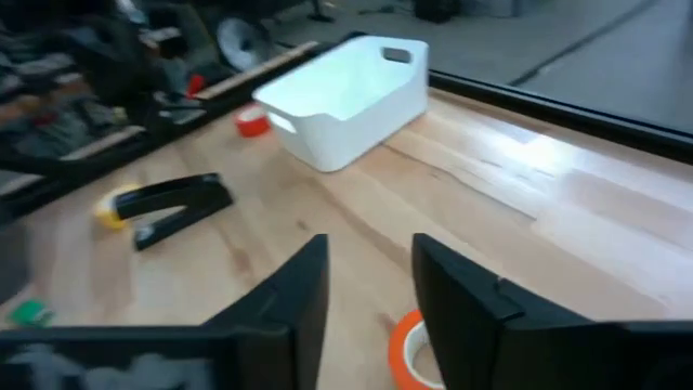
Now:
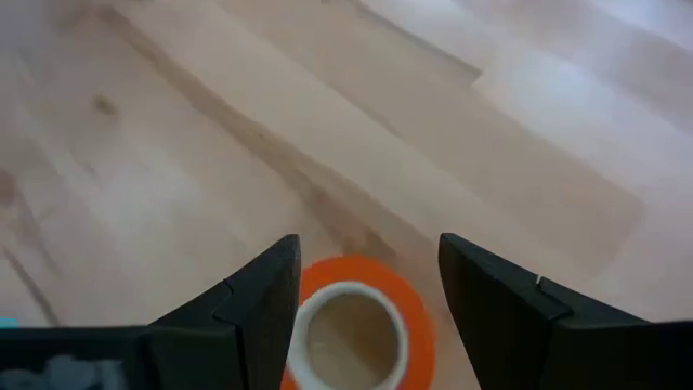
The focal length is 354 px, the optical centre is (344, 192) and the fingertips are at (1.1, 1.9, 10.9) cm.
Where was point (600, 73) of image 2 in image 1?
[626, 223]
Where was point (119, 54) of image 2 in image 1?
[313, 200]
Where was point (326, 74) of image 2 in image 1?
[434, 215]
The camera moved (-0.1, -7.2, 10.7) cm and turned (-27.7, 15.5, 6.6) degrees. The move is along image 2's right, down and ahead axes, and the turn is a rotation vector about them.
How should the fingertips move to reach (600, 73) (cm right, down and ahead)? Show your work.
Same point in image 1: (626, 223)
Lens distortion: small
Corrected for the turn = (626, 223) rotated by (27.7, -15.5, -6.6) degrees = (503, 26)
Parallax in x = 503 - 600 = -97 px
Pixels from centre = 503 - 344 = 159 px
Depth = (focal length · move right - pixels from centre · move ahead) / parallax = (354 · (-0.1) - 159 · 10.7) / (-97) = (-35.4 - 1701.3) / (-97) = -1736.7 / (-97) = 17.9 cm
Right of the camera ≈ 13.1 cm
Down from the camera ≈ -6.1 cm
Offset = (right, down, depth) - fingertips = (13.1, -6.1, 17.9) - (1.1, 1.9, 10.9) = (12.0, -8.0, 7.0) cm
Between the fingers? no
